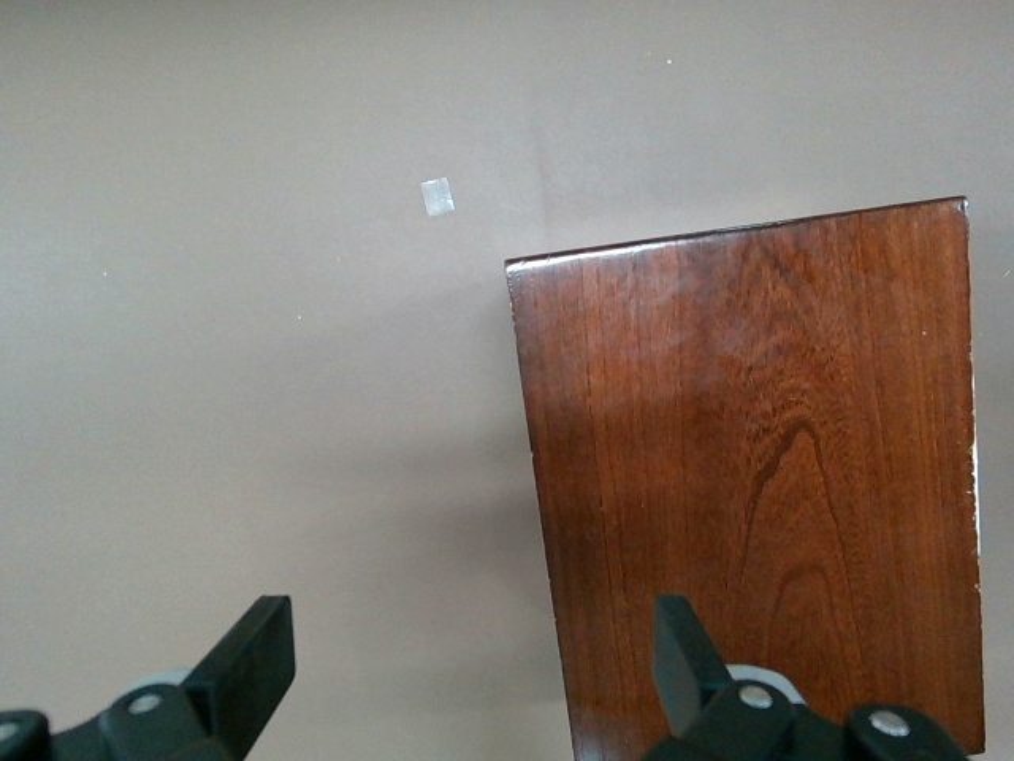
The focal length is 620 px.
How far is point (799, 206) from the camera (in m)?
0.533
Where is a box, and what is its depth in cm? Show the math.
Location: (762, 476)
Edge pixels: (734, 230), (796, 683)
Apparent span = sqrt((796 - 734)^2 + (683 - 230)^2) = 457 px
True span: about 27.8 cm
Distance from the camera = focal length * true span / apparent span = 620 * 27.8 / 457 = 37.7 cm
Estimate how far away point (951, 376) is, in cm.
34.6
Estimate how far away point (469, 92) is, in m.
0.524
